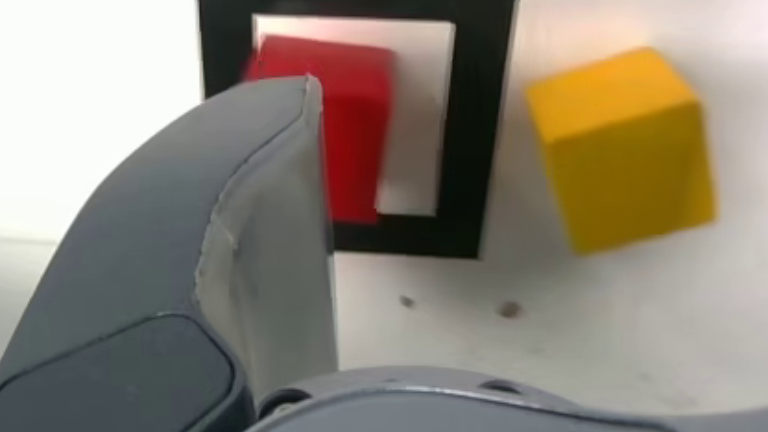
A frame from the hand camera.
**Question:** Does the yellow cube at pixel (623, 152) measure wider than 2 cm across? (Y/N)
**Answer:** Y.

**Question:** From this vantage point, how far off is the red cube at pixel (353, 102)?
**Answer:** The depth is 19.2 cm.

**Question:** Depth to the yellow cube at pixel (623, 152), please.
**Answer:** Looks like 19.3 cm.

